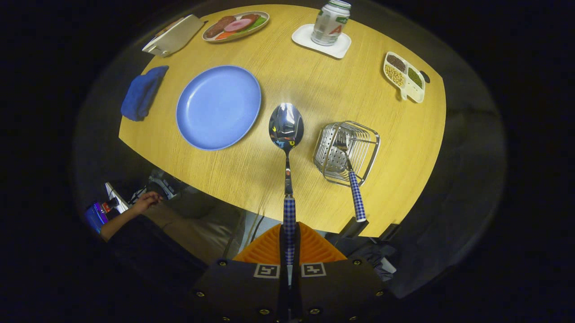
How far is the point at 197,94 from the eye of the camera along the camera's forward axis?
24.1cm

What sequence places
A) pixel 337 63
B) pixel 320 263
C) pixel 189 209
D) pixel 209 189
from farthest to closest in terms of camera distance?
pixel 189 209
pixel 209 189
pixel 337 63
pixel 320 263

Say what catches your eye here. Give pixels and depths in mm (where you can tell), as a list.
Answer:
- folded blue cloth (143, 92)
- round blue plate (218, 107): 260 mm
- clear glass jar (330, 22)
- silver wire cutlery holder (333, 157)
- polished steel spoon (287, 135): 173 mm

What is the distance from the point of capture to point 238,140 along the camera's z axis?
10.45 inches

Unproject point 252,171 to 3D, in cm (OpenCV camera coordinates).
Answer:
(-8.5, 1.0, 30.7)

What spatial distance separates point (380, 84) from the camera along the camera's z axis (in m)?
0.251

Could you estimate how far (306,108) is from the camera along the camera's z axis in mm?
273

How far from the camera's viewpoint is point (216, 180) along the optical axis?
31.1 cm

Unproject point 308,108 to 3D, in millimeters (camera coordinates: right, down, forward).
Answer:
(33, -135, 273)

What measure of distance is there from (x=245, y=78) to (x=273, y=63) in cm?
7.6

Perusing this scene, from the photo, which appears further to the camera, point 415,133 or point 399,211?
point 399,211

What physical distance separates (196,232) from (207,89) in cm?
43.4

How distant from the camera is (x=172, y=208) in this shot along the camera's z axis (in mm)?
363

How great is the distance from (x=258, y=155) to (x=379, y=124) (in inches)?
11.19

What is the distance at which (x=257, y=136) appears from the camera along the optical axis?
0.943 ft

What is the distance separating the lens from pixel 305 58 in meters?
0.237

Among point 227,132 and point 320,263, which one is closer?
point 320,263

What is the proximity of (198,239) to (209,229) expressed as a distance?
79 millimetres
